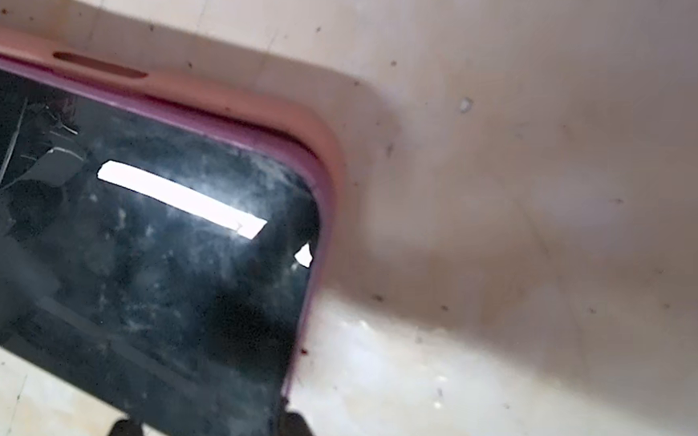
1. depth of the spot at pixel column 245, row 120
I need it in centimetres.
9.5
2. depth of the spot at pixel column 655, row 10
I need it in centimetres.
8.9
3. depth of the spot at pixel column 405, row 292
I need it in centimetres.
11.6
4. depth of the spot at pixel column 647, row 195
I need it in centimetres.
10.1
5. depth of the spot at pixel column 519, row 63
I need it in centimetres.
9.5
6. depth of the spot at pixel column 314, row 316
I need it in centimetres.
12.2
